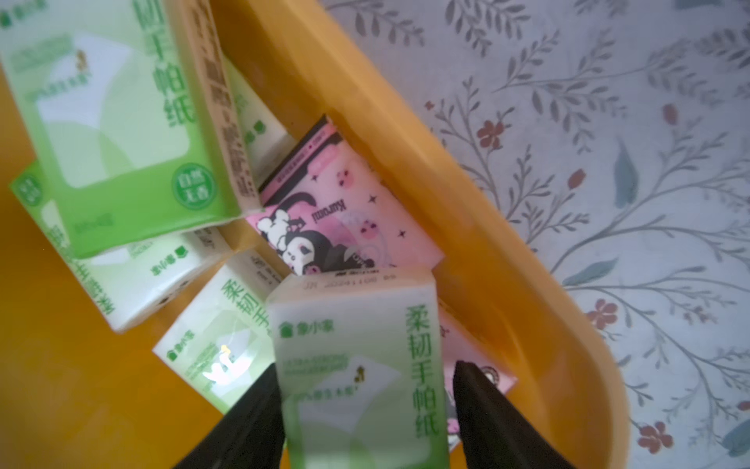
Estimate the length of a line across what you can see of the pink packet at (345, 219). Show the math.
Actual size ≈ 5.0 cm
Edge pixels: (291, 267), (384, 186)
Apparent size = √((384 − 291)² + (267 − 186)²) = 123 px
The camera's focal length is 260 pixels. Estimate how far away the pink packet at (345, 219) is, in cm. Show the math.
Distance from the camera = focal length × actual size ÷ apparent size = 260 × 5.0 ÷ 123 = 10.6 cm
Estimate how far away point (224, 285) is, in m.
0.11
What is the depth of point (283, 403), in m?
0.07
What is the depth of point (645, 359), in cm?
14.1
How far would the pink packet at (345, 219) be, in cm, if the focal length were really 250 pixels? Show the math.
Distance from the camera = focal length × actual size ÷ apparent size = 250 × 5.0 ÷ 123 = 10.2 cm
